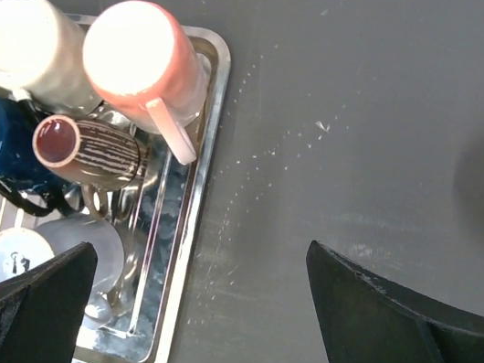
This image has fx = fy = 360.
Measured from the gripper's fingertips, the farther of the steel tray at (153, 217) and the white mug at (28, 44) is the white mug.
In image terms, the vertical direction the steel tray at (153, 217) must move to reach the pink mug at (143, 67) is up.
To come in line with the gripper, the pink mug at (143, 67) has to travel across the image to the right.
